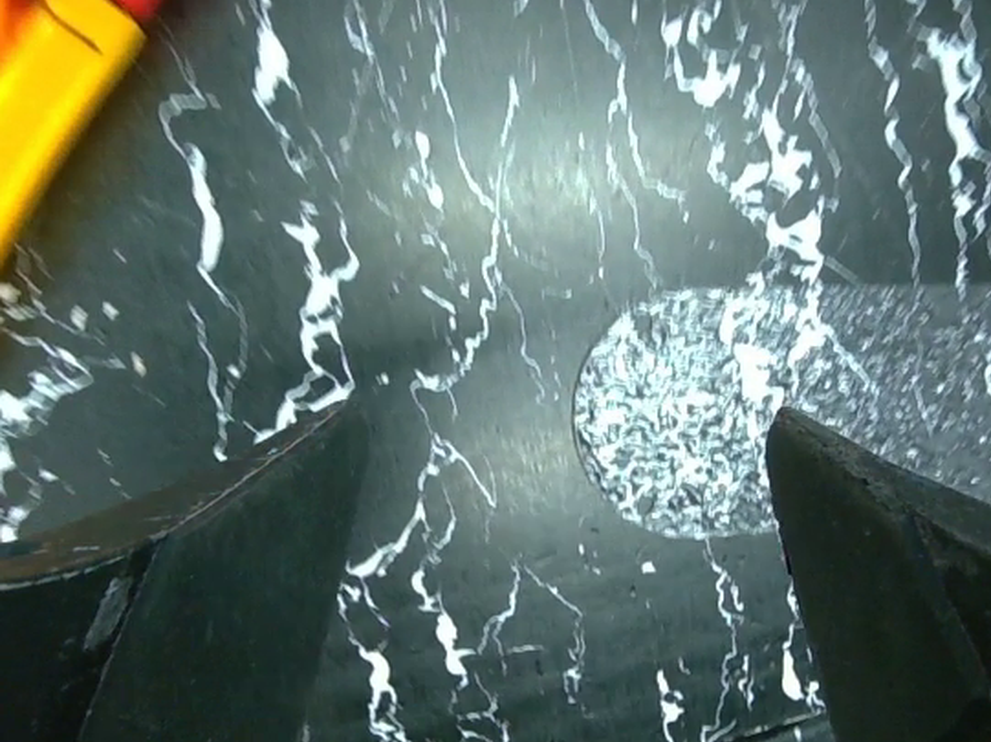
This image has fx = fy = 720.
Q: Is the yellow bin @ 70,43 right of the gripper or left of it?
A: Left
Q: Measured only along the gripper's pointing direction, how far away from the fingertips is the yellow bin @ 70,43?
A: 149 millimetres
